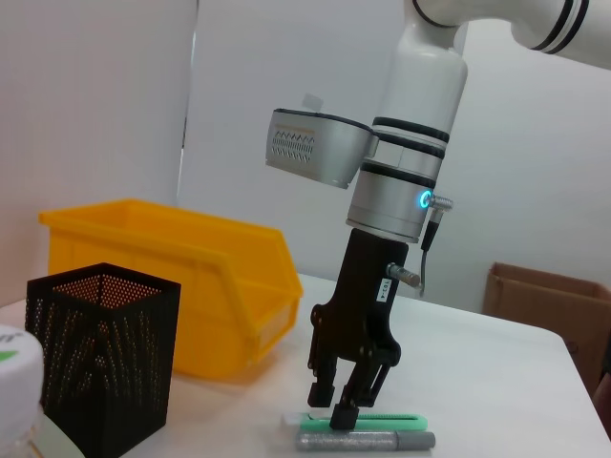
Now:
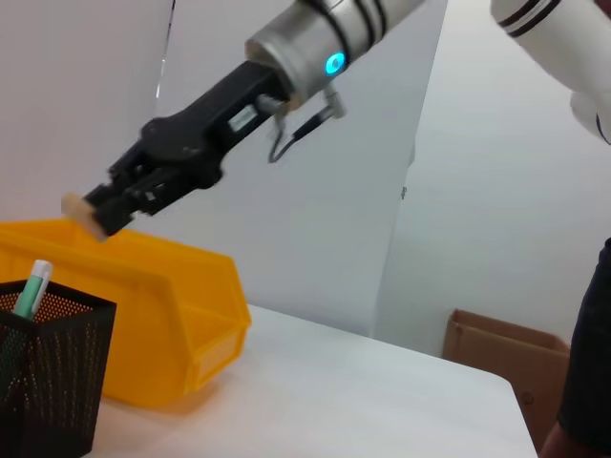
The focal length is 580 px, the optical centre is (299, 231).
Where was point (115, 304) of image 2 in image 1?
[179, 285]
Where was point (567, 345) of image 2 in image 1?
[610, 293]
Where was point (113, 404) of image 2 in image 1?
[180, 377]
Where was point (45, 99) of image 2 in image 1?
[85, 83]
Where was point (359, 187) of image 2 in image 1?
hidden
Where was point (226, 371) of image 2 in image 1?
[282, 340]
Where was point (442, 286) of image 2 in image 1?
[480, 240]
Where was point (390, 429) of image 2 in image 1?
[448, 390]
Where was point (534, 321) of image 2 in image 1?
[576, 269]
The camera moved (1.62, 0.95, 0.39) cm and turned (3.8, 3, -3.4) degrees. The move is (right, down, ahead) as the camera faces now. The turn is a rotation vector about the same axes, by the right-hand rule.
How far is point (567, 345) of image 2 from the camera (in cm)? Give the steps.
In image 1: (610, 293)
Lens distortion: small
Without the rotation = (610, 293) rotated by (-3.8, -3, 3.4) degrees = (570, 347)
Disparity in x = 570 − 567 = 3 px, too small to triangulate
Depth ≈ 258.0 cm
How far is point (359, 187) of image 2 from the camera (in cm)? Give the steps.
In image 1: hidden, so can't triangulate
Depth ≈ 85.6 cm
